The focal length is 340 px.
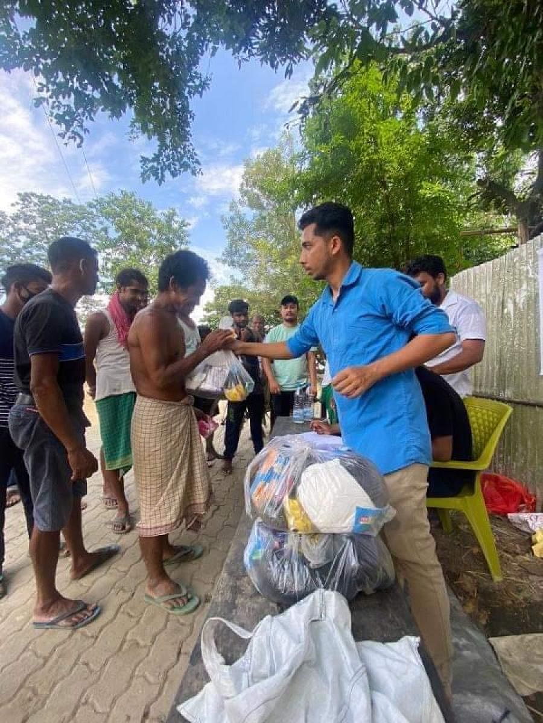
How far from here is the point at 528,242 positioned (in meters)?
3.10

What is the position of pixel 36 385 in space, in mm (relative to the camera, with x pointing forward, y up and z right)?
(1784, -123, -1216)

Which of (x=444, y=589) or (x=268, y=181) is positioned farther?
(x=268, y=181)

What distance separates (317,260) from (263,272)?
23.0m

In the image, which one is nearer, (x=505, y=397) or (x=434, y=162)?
(x=505, y=397)

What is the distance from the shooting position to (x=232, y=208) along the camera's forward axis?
85.6 ft

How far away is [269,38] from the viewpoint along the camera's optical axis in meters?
2.44

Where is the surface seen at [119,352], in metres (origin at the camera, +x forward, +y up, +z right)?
(3.14, 0.08, -1.39)

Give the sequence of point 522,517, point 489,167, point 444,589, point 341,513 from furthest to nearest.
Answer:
1. point 489,167
2. point 522,517
3. point 444,589
4. point 341,513

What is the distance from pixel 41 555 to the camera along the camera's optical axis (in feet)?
6.51

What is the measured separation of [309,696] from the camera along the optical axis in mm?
664

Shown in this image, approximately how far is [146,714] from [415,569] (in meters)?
1.39

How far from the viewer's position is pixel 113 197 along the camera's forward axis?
74.2 ft

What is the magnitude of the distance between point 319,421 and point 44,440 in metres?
1.69

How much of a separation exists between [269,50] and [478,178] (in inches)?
323

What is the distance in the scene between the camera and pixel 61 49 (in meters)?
2.26

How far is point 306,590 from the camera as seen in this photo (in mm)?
1011

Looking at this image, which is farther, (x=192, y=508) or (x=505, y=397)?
(x=505, y=397)

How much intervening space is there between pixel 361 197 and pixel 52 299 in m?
5.76

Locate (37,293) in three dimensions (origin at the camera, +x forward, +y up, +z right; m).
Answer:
(2.62, 0.52, -1.77)

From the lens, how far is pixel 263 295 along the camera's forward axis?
23875mm

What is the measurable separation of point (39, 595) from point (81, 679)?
562 mm

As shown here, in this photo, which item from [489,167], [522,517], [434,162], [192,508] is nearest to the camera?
[192,508]
